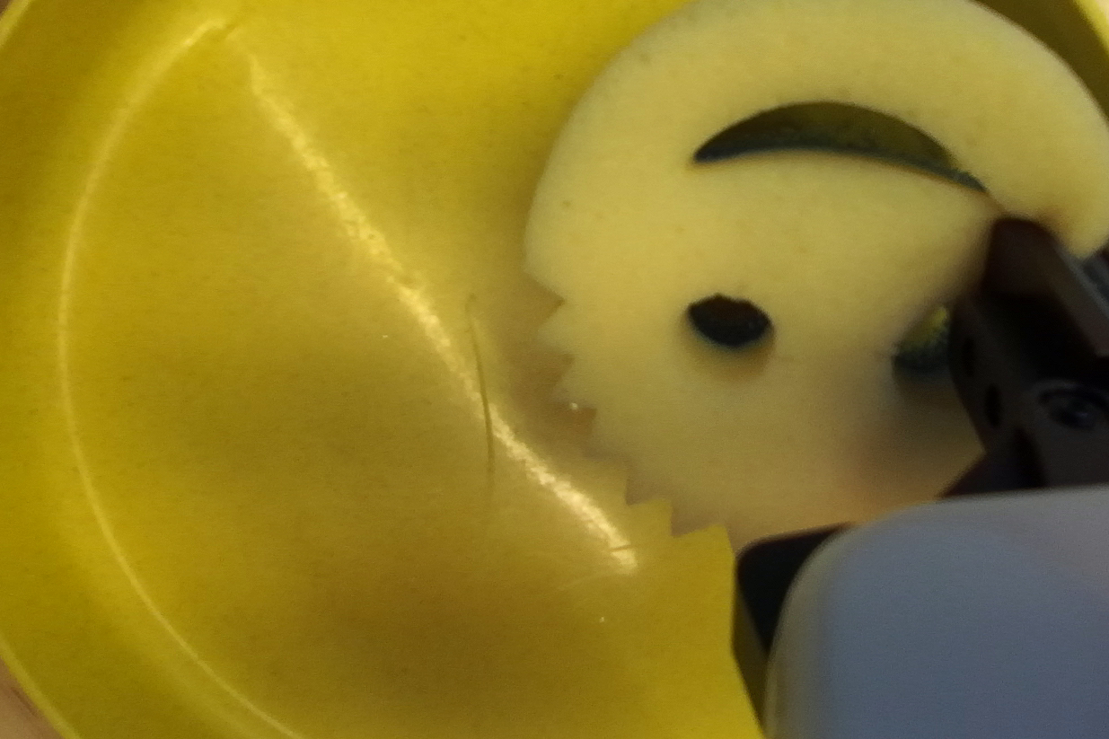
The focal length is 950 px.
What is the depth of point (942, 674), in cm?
6.6
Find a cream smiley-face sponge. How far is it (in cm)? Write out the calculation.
Pixel: (813, 222)
Edges: (574, 108), (933, 327)
Size in the image = √((933 − 574)² + (327 − 108)²) = 421 px
Physical size ≈ 6.7 cm
Distance = focal length × physical size ÷ size in the image = 950 × 6.7 ÷ 421 = 15.1 cm
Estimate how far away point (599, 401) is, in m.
0.167
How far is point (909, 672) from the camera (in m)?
0.066
